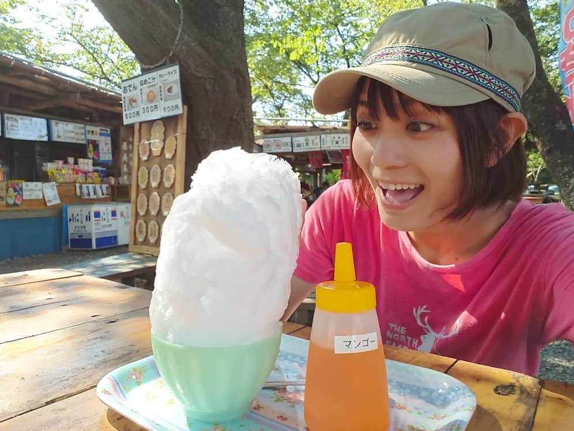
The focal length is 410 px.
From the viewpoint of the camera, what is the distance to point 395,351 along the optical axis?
983mm

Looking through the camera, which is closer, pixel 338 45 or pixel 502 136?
pixel 502 136

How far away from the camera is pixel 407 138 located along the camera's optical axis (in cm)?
99

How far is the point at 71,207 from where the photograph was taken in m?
7.29

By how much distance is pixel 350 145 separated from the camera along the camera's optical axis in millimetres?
1259

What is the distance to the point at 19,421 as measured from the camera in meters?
0.70

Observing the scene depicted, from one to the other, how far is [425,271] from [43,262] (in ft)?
22.5

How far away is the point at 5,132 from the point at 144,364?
7351 millimetres

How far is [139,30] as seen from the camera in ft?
10.2

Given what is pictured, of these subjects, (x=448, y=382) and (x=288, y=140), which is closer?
(x=448, y=382)

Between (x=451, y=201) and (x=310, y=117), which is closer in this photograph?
(x=451, y=201)

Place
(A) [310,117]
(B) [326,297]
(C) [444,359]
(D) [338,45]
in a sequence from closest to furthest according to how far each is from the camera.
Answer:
1. (B) [326,297]
2. (C) [444,359]
3. (D) [338,45]
4. (A) [310,117]

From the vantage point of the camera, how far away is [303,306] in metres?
3.05

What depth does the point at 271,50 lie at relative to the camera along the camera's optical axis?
43.0 ft

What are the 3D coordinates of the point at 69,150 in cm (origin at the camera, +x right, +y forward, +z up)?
(-441, 826, 133)

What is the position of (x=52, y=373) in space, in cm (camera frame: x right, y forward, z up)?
(-51, 90, -34)

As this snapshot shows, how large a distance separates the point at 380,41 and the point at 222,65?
2.43m

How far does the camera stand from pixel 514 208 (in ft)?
4.00

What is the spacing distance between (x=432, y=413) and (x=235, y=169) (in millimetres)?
535

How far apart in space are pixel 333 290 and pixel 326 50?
1491 centimetres

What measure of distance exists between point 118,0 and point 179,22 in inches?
17.4

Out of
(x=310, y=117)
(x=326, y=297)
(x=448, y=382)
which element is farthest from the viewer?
(x=310, y=117)

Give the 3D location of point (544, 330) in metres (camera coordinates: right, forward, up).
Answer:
(0.64, 1.04, -0.28)
